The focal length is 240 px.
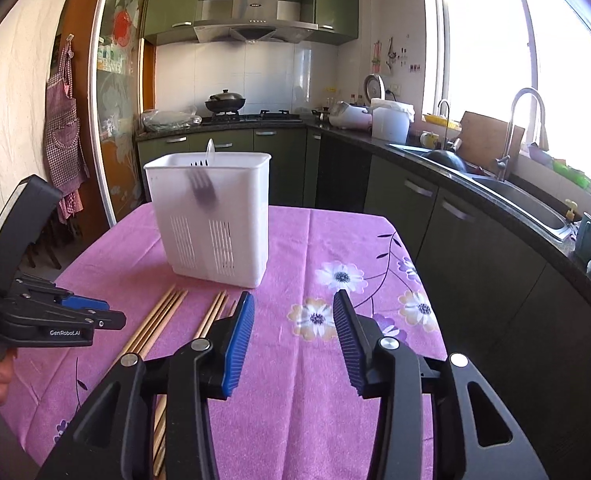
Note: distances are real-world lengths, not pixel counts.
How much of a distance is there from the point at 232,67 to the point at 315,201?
1455 mm

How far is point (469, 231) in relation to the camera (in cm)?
53.2

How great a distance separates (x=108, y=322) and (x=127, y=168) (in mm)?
1601

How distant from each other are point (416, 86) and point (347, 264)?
5.004 ft

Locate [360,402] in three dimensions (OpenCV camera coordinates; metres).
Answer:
(0.060, 0.147, 0.179)

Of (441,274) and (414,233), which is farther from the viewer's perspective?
(414,233)

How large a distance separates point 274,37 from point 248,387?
2.364 m

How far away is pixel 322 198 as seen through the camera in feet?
5.280

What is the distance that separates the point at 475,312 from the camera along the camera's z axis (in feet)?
1.694

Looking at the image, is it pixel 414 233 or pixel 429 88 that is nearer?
pixel 414 233

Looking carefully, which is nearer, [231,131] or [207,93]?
[231,131]

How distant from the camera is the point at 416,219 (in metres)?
0.755

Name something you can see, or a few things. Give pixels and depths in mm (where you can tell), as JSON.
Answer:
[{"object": "pale spoon", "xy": [211, 148]}, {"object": "dark fork", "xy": [203, 187], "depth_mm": 232}]

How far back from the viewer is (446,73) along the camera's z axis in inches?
41.97

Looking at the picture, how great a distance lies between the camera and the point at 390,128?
43.23 inches

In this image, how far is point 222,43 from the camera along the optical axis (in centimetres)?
157.1

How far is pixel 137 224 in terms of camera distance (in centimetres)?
43.3

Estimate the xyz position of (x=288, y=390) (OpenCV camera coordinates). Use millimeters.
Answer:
(-6, 137, 190)
